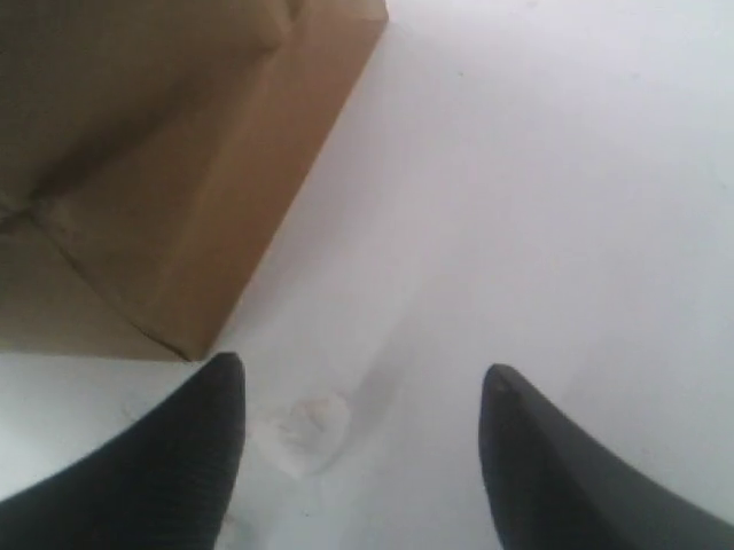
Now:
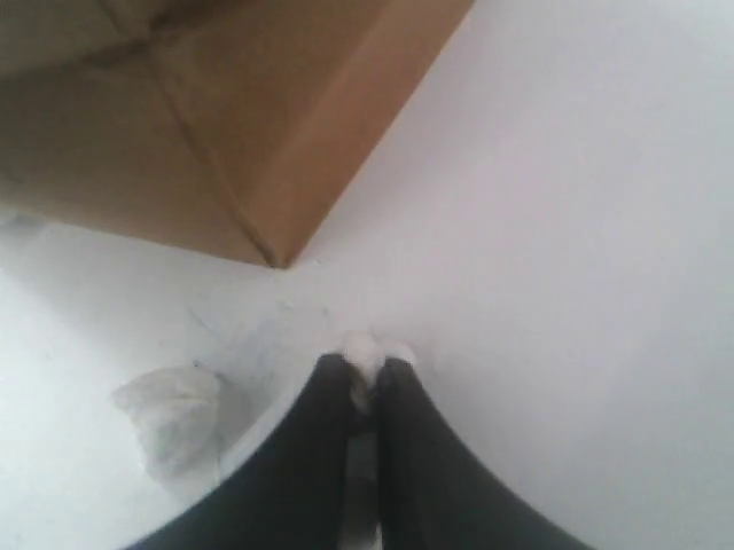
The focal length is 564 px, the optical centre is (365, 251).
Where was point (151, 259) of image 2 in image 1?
[90, 368]
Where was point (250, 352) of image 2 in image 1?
hidden
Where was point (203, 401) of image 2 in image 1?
hidden
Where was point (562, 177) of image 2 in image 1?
[431, 249]
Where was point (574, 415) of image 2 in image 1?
[455, 453]
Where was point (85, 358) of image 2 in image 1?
[39, 462]
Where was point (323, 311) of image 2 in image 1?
hidden
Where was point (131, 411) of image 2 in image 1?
hidden
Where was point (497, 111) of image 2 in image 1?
[373, 201]
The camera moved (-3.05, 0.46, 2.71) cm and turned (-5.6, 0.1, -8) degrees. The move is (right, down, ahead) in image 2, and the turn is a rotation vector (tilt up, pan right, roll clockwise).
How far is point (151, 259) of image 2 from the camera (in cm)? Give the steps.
In image 1: (90, 368)
Lens distortion: small
Corrected for the turn = (90, 368) rotated by (5.6, -0.1, 8) degrees = (82, 273)
Parallax in x = 82 - 151 = -69 px
Pixels from centre = 82 - 365 = -283 px
Depth = (focal length · move right - pixels from centre · move ahead) / parallax = (564 · (-3.05) - (-283) · 2.71) / (-69) = (-1720.2 - (-766.93)) / (-69) = -953.27 / (-69) = 13.8 cm
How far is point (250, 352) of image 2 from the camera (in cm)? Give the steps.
In image 1: hidden, so can't triangulate
Depth by eye ≈ 13.4 cm
